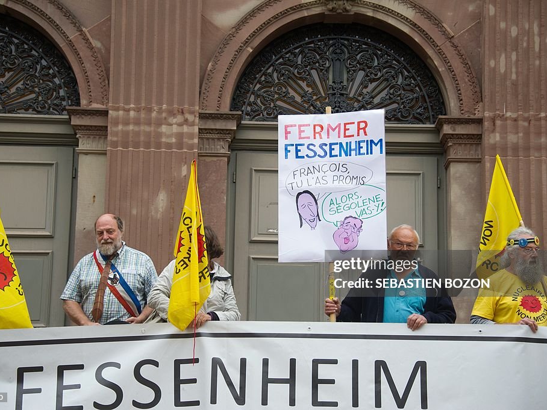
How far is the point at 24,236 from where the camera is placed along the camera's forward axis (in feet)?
29.0

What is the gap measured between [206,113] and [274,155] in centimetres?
96

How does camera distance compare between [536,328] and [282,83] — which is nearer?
[536,328]

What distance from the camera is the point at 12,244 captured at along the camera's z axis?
8.86 metres

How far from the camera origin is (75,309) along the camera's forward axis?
20.3ft

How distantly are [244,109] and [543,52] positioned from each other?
332 centimetres

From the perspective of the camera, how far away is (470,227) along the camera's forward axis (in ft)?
28.6

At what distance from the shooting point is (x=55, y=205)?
894 centimetres

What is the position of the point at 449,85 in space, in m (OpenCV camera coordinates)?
(1.95, -1.33, 8.99)

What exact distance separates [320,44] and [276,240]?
7.65 feet

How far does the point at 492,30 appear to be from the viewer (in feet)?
29.1

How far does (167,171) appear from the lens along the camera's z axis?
338 inches

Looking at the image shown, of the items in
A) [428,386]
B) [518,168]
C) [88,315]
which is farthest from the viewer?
[518,168]

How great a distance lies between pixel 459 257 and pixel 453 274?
0.49 ft

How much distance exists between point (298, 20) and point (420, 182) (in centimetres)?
228

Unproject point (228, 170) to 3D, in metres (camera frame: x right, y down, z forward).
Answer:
(-0.50, -0.39, 9.09)

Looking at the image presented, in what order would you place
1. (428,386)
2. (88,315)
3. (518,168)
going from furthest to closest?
(518,168), (88,315), (428,386)

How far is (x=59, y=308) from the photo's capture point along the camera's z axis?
344 inches

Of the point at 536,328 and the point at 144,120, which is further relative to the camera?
the point at 144,120

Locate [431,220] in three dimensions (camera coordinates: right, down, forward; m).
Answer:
(1.76, 0.17, 9.04)

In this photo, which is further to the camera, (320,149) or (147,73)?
(147,73)

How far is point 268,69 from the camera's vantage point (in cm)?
929

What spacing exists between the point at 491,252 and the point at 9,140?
5623 mm
